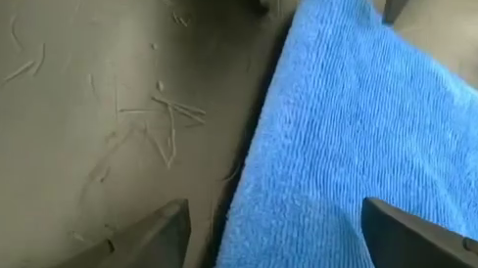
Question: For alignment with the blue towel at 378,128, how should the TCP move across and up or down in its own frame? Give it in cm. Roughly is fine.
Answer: right 5 centimeters, then up 2 centimeters

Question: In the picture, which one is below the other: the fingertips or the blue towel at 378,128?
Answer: the fingertips

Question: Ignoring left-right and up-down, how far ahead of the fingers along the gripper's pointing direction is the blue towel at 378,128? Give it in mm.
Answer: about 39 millimeters

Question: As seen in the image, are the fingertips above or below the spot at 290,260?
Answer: above

